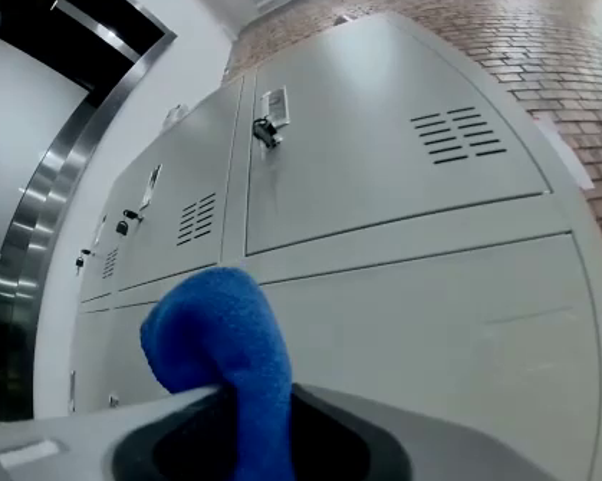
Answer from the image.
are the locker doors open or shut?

the locker doors are shut.

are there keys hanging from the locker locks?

yes, there are

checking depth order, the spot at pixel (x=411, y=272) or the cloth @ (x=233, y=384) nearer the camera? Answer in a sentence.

Measured from the camera, the closer of the spot at pixel (x=411, y=272) and the cloth @ (x=233, y=384) is the cloth @ (x=233, y=384).

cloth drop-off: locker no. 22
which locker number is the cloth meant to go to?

locker no. 22

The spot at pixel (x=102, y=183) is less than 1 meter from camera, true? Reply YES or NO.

YES.

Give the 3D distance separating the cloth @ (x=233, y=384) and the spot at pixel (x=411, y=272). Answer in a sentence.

The vector from the cloth @ (x=233, y=384) to the spot at pixel (x=411, y=272) has a length of 0.127 meters.

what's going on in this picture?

a gripper is holding a blue cloth in front of a set of light grey metal lockers, with a brick-patterned surface off to one side.

